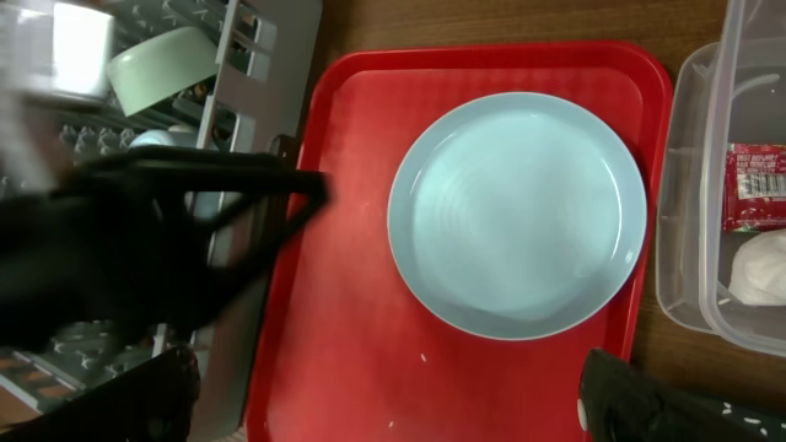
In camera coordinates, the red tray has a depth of 13 in.
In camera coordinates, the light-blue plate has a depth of 12 in.
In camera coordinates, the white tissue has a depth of 9 in.
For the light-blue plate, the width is 7 in.
